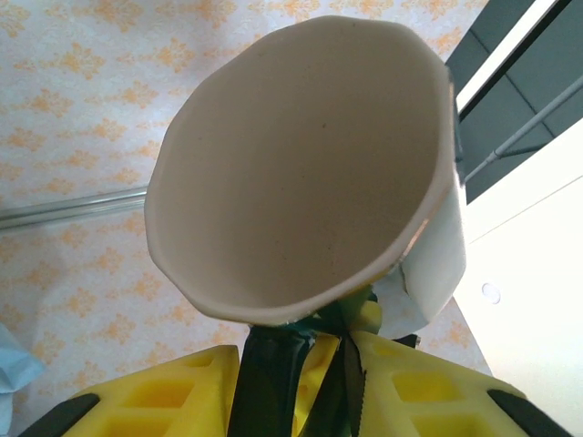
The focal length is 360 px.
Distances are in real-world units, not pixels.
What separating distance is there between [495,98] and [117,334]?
2429 millimetres

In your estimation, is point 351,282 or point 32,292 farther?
point 32,292

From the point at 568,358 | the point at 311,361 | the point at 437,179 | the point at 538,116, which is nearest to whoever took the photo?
the point at 437,179

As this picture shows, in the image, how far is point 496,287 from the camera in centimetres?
203.1

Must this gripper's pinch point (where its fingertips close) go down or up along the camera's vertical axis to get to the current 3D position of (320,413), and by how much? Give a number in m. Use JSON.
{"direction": "down", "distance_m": 0.025}

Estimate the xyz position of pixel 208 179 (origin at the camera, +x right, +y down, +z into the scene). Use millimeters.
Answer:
(-23, -12, 105)

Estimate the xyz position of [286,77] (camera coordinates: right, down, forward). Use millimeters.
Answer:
(0, -41, 103)

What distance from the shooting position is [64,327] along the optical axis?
665 mm

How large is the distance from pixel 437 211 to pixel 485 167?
8.062 ft

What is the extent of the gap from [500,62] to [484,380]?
2164 millimetres

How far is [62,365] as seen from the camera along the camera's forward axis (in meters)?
0.64

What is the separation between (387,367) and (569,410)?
7.593 ft

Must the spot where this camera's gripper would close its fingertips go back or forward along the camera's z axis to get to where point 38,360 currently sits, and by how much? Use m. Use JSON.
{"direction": "forward", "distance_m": 0.398}

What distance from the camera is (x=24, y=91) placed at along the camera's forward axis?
0.49m

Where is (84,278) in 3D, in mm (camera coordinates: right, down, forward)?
(-405, 117, 710)

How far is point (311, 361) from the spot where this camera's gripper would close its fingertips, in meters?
0.03

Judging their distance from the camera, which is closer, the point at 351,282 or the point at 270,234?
the point at 351,282

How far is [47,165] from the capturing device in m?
0.64

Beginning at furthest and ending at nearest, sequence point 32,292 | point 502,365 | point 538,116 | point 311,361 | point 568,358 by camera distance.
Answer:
1. point 502,365
2. point 538,116
3. point 568,358
4. point 32,292
5. point 311,361

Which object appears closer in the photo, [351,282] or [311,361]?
[351,282]

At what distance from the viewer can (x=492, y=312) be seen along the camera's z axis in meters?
2.08

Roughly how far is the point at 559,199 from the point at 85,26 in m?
1.89

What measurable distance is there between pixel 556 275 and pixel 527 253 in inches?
6.36

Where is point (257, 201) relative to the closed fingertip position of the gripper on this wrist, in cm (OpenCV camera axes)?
(-1.0, -4.0, 1.1)

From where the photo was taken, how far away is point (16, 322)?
0.65m

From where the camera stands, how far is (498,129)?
219.5cm

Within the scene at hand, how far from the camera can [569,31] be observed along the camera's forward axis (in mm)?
1757
